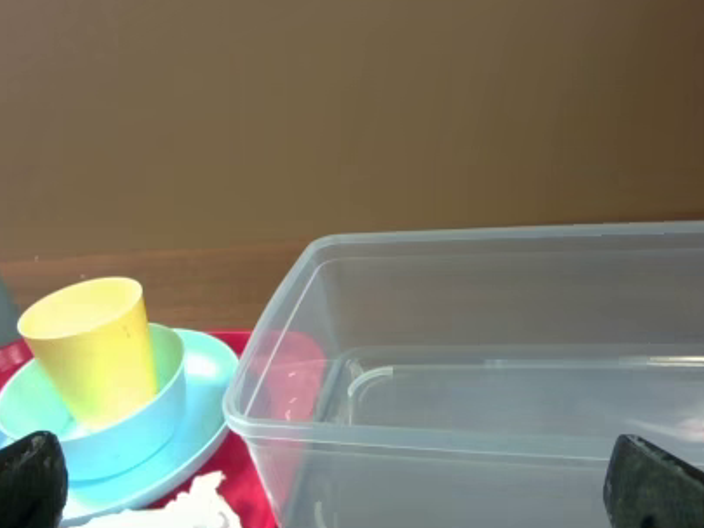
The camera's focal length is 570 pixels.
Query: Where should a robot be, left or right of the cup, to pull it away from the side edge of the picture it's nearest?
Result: right
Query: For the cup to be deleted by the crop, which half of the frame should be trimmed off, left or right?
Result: left
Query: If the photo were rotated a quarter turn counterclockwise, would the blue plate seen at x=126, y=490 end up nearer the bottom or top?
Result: bottom
